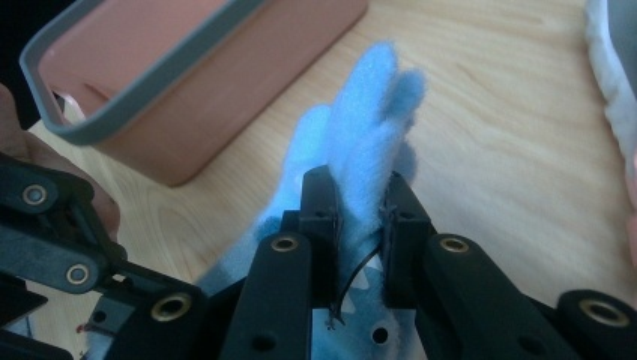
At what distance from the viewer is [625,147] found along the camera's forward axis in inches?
6.03

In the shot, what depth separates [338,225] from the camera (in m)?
0.08

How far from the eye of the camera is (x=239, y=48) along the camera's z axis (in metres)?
0.22

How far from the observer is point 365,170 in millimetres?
86

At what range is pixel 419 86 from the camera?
99mm

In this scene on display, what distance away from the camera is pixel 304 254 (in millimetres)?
68

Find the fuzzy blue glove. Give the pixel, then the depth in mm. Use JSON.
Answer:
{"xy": [361, 161], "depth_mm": 86}

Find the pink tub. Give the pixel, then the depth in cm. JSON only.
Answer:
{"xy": [150, 90], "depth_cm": 19.3}

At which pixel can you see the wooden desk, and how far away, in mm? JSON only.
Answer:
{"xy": [510, 135], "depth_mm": 189}

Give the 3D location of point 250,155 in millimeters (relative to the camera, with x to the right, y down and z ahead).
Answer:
(-52, -20, 252)

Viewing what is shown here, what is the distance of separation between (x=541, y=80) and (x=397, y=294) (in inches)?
7.53

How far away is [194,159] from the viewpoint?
0.25 meters

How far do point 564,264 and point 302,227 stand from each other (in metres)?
0.14

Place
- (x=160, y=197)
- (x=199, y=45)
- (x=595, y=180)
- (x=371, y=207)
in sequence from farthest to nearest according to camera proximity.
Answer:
(x=160, y=197), (x=199, y=45), (x=595, y=180), (x=371, y=207)

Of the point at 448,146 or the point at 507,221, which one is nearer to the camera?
the point at 507,221

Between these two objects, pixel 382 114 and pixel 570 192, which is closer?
pixel 382 114

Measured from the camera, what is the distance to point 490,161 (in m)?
0.19

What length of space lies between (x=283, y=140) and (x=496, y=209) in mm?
150

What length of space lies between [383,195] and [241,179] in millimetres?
172

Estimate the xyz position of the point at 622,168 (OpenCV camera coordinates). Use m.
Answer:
(0.152, -0.006, 0.161)
